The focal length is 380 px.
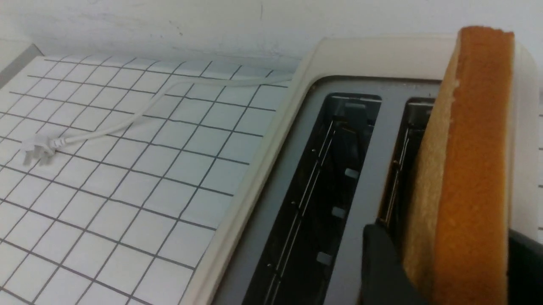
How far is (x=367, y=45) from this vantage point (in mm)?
237

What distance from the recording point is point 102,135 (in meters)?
0.519

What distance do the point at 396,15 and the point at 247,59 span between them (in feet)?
0.690

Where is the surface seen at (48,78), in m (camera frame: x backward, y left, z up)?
(-0.665, 0.398, 0.140)

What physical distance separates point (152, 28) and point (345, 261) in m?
0.500

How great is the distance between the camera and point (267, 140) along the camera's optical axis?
208mm

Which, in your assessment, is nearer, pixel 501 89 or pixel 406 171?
pixel 501 89

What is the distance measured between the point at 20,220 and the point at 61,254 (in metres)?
0.100

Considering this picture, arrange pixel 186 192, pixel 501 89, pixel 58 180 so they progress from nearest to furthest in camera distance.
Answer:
pixel 501 89
pixel 186 192
pixel 58 180

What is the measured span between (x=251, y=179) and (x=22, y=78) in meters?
0.687

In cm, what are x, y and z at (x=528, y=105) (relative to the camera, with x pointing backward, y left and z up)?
(-18.5, -11.9, 2.6)

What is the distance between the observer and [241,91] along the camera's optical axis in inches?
19.88

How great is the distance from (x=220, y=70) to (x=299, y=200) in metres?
0.386

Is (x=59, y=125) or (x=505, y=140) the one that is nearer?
(x=505, y=140)

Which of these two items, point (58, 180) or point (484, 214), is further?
point (58, 180)

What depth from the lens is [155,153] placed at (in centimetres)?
46.8

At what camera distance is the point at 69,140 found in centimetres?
52.9

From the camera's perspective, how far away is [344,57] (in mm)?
236

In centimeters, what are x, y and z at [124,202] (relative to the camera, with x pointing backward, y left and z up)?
(-43.1, 17.3, -4.8)

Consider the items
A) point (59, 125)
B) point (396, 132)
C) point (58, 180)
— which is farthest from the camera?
point (59, 125)

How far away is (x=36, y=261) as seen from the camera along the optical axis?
0.409 m

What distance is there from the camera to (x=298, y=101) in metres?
0.222

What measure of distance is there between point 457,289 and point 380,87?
0.439 feet
